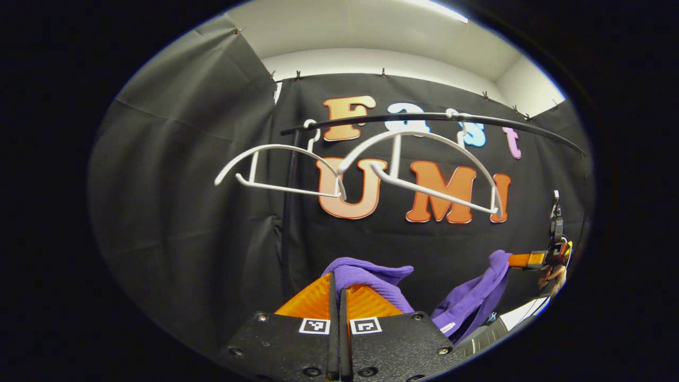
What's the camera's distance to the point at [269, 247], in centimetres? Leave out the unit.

74.9

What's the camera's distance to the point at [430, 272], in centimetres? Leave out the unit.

67.3

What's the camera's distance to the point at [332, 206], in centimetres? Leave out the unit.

79.2

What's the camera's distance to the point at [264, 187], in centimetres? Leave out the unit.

26.8

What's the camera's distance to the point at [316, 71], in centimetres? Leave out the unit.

84.8

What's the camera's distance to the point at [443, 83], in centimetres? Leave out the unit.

74.9

